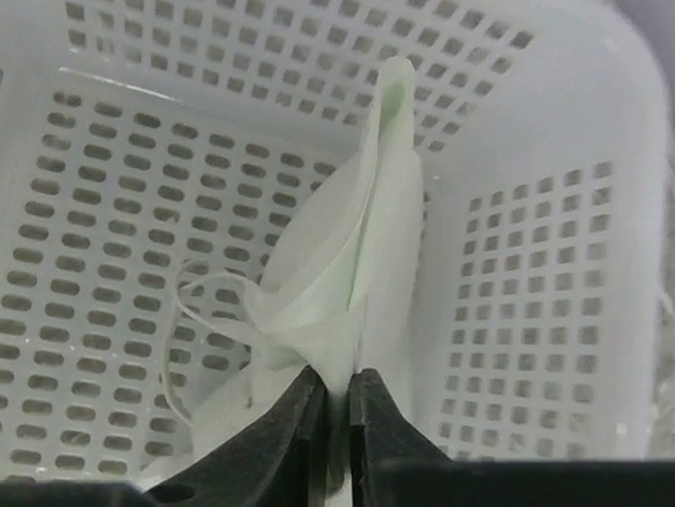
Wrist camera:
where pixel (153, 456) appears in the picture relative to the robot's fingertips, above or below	Below.
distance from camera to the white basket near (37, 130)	0.248 m.
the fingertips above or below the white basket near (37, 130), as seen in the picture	Below.
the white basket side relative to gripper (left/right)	Left.
